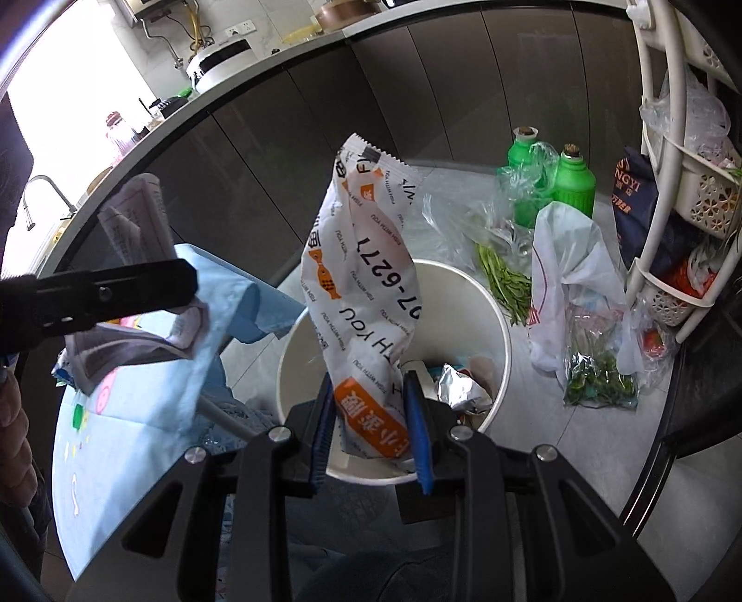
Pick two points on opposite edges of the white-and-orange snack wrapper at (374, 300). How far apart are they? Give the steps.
True span ≈ 4.9 cm
Edges: (306, 302), (421, 299)
Apparent span = √((421 − 306)² + (302 − 299)²) = 115 px
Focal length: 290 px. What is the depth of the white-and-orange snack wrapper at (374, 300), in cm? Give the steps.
Distance from the camera = focal length × true span / apparent span = 290 × 4.9 / 115 = 12.4 cm
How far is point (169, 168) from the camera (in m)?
0.646
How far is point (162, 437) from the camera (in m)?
0.125
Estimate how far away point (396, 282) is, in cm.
11.9
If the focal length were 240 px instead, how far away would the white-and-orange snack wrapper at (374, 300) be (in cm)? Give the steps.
Distance from the camera = focal length × true span / apparent span = 240 × 4.9 / 115 = 10.2 cm
